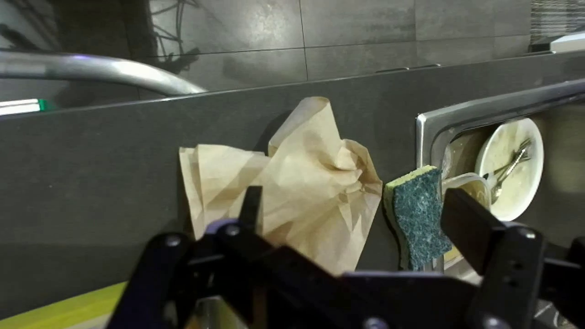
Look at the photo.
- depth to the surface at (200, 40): 104 cm
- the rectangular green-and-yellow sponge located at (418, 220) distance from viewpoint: 38 cm
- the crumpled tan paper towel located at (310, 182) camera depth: 25 cm
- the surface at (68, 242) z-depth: 23 cm
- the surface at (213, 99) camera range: 27 cm
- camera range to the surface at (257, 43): 113 cm
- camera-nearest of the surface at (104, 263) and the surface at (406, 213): the surface at (104, 263)
